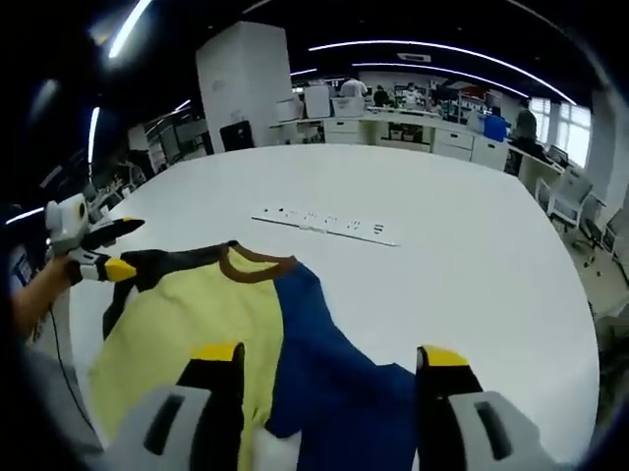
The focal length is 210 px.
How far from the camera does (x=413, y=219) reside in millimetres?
356

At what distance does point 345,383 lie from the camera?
0.487 ft

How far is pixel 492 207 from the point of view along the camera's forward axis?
0.38 m

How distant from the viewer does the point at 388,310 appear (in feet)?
0.74

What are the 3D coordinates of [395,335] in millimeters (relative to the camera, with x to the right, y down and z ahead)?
(75, 90, 200)

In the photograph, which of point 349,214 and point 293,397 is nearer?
point 293,397

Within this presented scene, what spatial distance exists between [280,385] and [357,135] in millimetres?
2176

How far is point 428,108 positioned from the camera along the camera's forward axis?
154.39 inches

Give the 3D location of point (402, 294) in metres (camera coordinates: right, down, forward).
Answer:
(0.094, 0.054, 0.239)

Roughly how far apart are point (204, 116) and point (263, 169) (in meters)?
2.86

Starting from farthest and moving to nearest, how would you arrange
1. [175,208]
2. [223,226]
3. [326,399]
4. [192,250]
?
1. [175,208]
2. [223,226]
3. [192,250]
4. [326,399]

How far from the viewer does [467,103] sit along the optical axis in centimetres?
320.2

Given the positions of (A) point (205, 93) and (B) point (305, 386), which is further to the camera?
(A) point (205, 93)

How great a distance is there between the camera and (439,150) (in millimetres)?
1620

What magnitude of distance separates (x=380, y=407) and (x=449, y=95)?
607.6cm

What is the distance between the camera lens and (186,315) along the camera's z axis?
0.753 feet

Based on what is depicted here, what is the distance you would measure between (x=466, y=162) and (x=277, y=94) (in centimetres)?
281.0

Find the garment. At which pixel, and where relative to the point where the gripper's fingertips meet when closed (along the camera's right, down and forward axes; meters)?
(247, 324), offset (-0.103, 0.030, 0.091)
